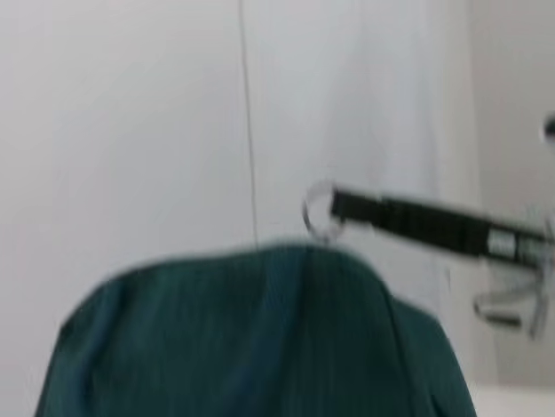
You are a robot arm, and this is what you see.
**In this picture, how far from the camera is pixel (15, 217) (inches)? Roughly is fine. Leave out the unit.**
18

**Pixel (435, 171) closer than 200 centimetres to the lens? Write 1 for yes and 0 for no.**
1

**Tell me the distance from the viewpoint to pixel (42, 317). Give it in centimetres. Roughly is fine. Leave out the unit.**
47

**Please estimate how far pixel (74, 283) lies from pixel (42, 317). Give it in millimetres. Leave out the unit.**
41

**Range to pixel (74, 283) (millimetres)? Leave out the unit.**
494

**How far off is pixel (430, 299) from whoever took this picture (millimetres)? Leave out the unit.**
1191

